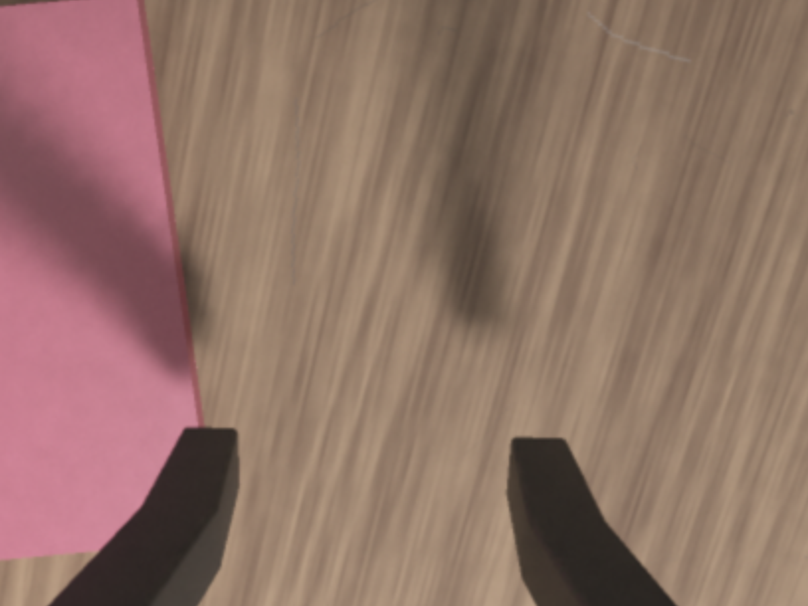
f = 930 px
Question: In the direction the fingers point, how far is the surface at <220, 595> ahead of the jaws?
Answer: 1.4 centimetres

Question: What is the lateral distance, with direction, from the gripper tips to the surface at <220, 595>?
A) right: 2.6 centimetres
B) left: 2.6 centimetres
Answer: B) left: 2.6 centimetres

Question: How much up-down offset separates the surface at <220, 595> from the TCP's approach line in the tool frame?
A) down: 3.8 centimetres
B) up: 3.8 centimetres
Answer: A) down: 3.8 centimetres

